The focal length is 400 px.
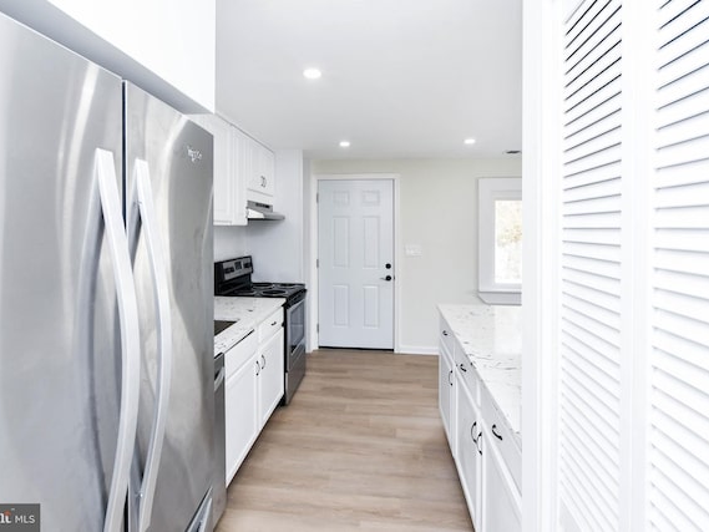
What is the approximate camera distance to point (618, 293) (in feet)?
2.02

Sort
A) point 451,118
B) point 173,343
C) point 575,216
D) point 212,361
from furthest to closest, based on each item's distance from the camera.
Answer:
point 451,118 > point 212,361 > point 173,343 > point 575,216

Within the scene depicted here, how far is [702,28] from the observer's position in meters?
0.45

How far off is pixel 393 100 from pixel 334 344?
10.1ft

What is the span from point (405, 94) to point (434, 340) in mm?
2998

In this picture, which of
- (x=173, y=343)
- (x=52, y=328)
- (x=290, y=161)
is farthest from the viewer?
(x=290, y=161)

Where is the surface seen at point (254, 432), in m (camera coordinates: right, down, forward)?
(-0.62, 1.03, 2.44)

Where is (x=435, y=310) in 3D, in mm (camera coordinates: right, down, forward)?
(944, 524, 4618)

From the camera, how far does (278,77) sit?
2187 mm

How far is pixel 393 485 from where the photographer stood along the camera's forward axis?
86.0 inches

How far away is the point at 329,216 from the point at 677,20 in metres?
4.32

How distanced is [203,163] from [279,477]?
1840 millimetres

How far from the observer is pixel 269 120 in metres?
2.99

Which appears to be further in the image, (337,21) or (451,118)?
(451,118)

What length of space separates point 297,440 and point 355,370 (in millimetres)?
1468

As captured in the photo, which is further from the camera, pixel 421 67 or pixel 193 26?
pixel 421 67

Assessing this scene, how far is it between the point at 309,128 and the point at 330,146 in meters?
0.67

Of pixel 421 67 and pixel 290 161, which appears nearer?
pixel 421 67

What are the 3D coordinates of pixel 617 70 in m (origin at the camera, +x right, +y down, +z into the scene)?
(0.40, -0.30, 0.61)

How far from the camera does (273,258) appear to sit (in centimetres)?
415

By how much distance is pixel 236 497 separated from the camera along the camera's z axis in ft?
6.74

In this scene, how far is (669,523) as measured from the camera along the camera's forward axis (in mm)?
505

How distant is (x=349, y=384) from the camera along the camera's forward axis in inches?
145
